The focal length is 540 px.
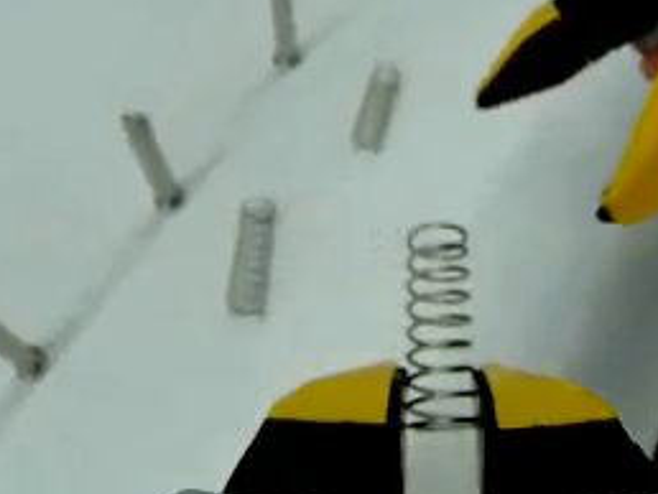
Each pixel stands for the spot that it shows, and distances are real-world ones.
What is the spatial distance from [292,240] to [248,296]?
0.04 metres

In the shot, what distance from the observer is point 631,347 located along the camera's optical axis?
20.4 centimetres

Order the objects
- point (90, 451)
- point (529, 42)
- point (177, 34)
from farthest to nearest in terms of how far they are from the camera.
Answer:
point (177, 34) > point (90, 451) > point (529, 42)

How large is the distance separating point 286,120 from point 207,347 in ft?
0.42

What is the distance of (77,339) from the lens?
0.23 metres

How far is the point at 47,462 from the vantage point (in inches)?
7.72

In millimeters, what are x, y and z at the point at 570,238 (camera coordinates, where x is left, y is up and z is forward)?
(-110, 1, 234)

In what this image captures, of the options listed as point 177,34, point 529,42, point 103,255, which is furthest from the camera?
point 177,34

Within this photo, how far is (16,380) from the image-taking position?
21.5 centimetres

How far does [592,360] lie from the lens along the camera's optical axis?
204 mm

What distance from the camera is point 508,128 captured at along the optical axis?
0.27 metres

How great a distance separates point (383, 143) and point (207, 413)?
0.515 feet

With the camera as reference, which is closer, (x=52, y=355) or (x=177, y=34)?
(x=52, y=355)

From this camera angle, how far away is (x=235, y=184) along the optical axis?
0.26 m

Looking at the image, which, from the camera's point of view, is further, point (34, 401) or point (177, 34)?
point (177, 34)

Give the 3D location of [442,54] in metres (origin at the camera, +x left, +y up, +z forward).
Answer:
(-0.067, 0.115, 0.304)

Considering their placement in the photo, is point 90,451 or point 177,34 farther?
point 177,34

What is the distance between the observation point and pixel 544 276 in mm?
226

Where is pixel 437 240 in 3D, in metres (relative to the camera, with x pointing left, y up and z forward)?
(-0.048, 0.002, 0.241)

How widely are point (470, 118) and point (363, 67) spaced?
0.236 ft

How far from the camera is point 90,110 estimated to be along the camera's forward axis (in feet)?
0.98

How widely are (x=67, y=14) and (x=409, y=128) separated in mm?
281

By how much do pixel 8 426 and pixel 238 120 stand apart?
198 mm
